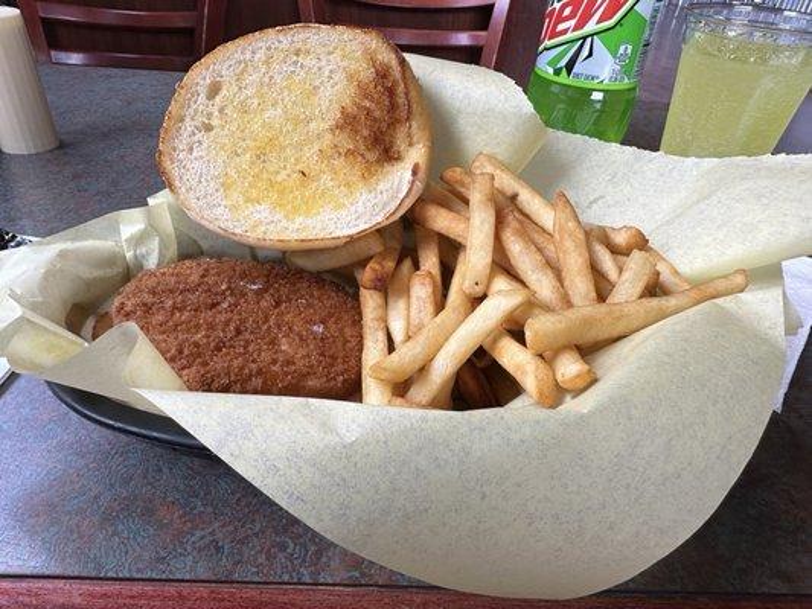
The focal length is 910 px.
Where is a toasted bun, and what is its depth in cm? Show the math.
Location: (296, 137)
Edge pixels: (159, 156), (427, 119)
Apparent span = √((427 − 159)² + (156 − 119)²) = 271 px
Physical span ≈ 12.2 cm
Distance = focal length × physical span ÷ apparent span = 910 × 12.2 ÷ 271 = 41.0 cm
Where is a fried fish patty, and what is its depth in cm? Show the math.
Location: (247, 326)
Edge pixels: (116, 299), (360, 350)
Apparent span = √((360 − 116)² + (350 − 299)²) = 249 px
Physical span ≈ 10.0 cm
Distance = focal length × physical span ÷ apparent span = 910 × 10.0 ÷ 249 = 36.5 cm
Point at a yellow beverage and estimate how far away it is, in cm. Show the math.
Location: (735, 95)
Edge pixels: (661, 143), (811, 49)
Apparent span = √((811 − 661)² + (143 − 49)²) = 177 px
Physical span ≈ 9.7 cm
Distance = focal length × physical span ÷ apparent span = 910 × 9.7 ÷ 177 = 49.9 cm
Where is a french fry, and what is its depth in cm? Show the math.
Location: (620, 315)
Edge pixels: (526, 338), (747, 282)
Apparent span = √((747 − 526)² + (338 − 282)²) = 228 px
Physical span ≈ 8.2 cm
Distance = focal length × physical span ÷ apparent span = 910 × 8.2 ÷ 228 = 32.7 cm
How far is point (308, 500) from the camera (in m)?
0.284
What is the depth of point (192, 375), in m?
0.339
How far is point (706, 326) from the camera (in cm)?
32.3
